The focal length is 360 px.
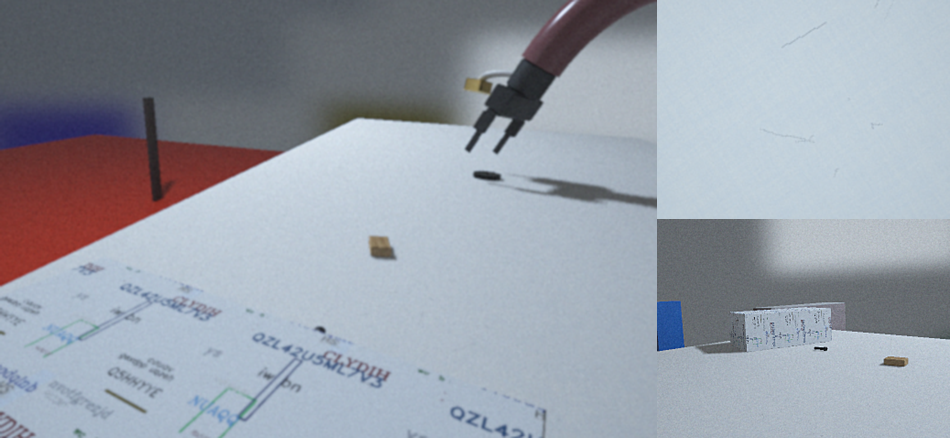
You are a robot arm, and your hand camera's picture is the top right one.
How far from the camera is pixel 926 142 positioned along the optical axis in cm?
15.1

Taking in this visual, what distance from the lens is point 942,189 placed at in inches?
5.77

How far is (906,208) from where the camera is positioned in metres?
0.15

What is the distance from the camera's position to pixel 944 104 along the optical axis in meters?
0.15

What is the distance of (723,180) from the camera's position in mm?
155

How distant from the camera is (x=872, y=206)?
0.15 meters
